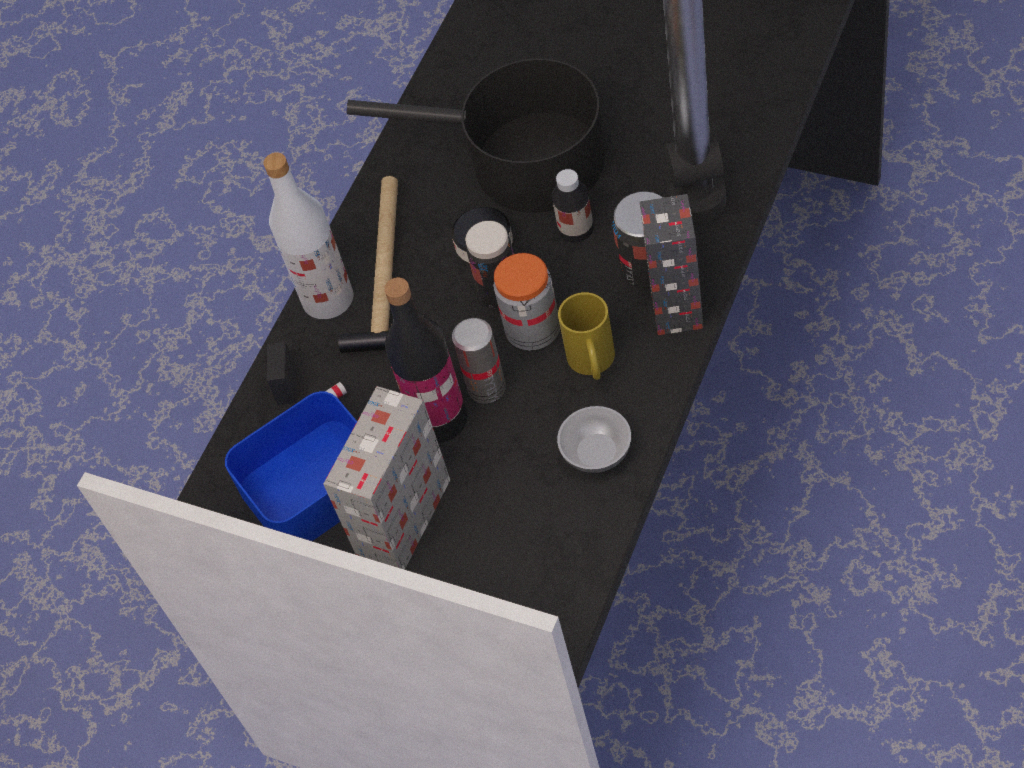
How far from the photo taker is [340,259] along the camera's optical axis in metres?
2.447

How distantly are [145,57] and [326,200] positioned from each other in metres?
0.627

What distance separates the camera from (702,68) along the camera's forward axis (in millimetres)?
2252

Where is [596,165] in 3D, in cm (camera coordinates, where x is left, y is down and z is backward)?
(-12.3, -31.8, -254.2)

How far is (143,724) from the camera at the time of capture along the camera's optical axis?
2.934m

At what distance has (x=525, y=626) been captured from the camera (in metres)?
1.960

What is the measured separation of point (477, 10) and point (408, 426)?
3.049ft

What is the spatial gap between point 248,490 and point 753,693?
94.1cm

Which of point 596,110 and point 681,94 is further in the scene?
point 596,110

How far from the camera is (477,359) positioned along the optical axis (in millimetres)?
2287

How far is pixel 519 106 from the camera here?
2636mm

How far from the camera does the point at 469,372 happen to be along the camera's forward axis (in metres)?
2.317

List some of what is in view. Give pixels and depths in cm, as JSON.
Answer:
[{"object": "jar", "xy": [487, 256], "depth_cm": 236.3}]

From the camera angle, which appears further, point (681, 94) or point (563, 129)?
point (563, 129)

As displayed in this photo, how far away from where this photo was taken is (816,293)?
3222 millimetres

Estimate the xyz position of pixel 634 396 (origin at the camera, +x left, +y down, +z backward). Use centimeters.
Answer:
(-16.5, 1.7, -235.2)

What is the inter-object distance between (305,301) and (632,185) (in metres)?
0.506
